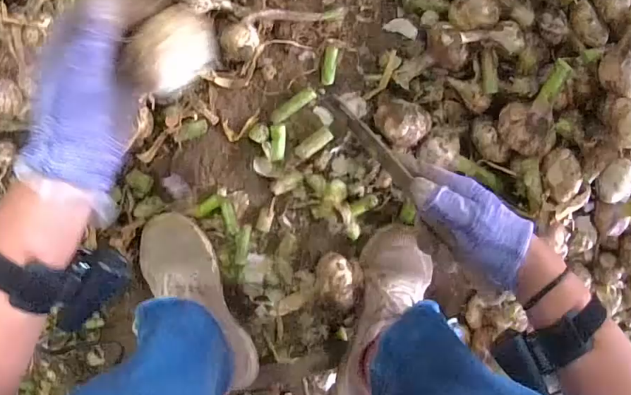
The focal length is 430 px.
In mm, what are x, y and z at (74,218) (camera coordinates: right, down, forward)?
(-143, 10, 230)

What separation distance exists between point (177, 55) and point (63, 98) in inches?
3.12

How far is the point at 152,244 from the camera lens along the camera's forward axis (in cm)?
48.7

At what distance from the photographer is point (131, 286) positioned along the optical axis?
53.9 centimetres

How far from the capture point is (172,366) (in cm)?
30.5

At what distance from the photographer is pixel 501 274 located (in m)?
0.327

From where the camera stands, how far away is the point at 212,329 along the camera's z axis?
410 mm

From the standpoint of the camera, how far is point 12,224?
7.83 inches

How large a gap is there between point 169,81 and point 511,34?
0.356 meters

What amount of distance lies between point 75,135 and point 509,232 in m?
0.314

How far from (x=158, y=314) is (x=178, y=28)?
0.256m

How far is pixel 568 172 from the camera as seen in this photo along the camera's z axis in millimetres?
402

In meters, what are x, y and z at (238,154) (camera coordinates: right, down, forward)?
(-0.089, -0.051, 0.499)

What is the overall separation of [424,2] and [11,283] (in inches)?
18.75

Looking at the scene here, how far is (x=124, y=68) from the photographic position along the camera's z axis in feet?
0.796

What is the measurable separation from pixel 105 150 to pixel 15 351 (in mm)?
144

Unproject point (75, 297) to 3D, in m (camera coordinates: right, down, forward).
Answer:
(-0.163, 0.068, 0.258)

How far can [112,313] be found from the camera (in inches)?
21.60
